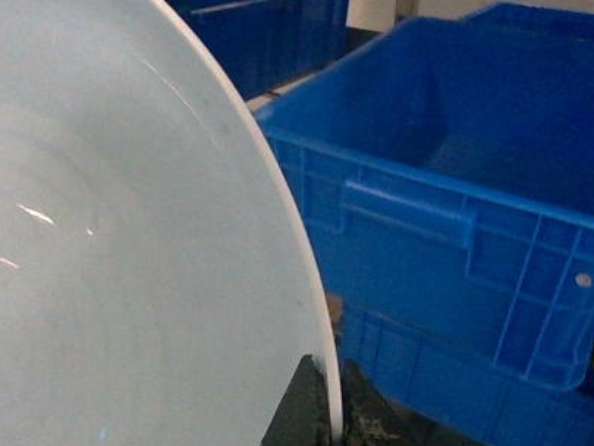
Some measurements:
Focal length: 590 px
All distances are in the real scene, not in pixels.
distance from the spot at (57, 187) to the spot at (211, 231) is roughly 4 centimetres
From the viewpoint of this photo, the spot at (33, 244) is 12 centimetres away.
The picture puts the spot at (57, 187) at a depth of 12 centimetres.
The spot at (217, 383) and the spot at (277, 434) are 4 centimetres apart.
The spot at (377, 182) sits 47 centimetres from the camera.
